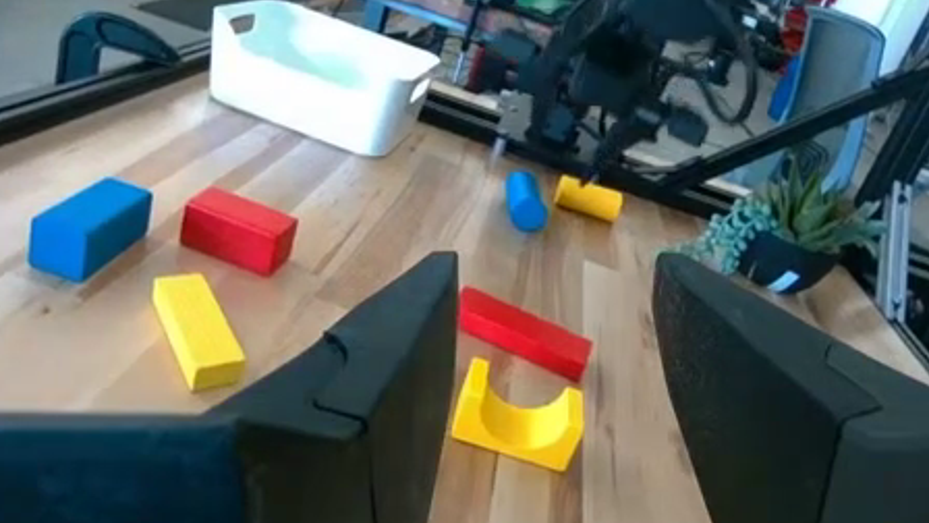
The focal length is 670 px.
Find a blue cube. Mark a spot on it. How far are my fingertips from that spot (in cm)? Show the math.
Where the fingertips would meet: at (568, 288), depth ≈ 11.0 cm
Blue cube: at (90, 227), depth ≈ 35.1 cm
Ahead = object depth - fingertip depth = 35.1 - 11.0 = 24.1 cm
Right of the fingertips ≈ -22.9 cm
Down from the fingertips ≈ 1.1 cm
Distance = √(ahead² + right² + down²) = √(24.1² + (-22.9)² + 1.1²) = 33.3 cm
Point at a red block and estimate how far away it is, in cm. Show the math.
Pixel: (233, 229)
Opposite edges: (184, 210), (289, 250)
Apparent size = √((289 - 184)² + (250 - 210)²) = 112 px
True size ≈ 6.6 cm
Depth = focal length · true size / apparent size = 670 · 6.6 / 112 = 39.5 cm
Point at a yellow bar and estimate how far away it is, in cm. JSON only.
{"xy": [208, 353], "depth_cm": 31.7}
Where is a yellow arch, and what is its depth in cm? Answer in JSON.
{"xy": [531, 434], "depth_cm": 34.3}
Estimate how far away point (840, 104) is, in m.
0.720
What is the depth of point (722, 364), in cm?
8.2
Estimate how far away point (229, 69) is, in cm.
61.0
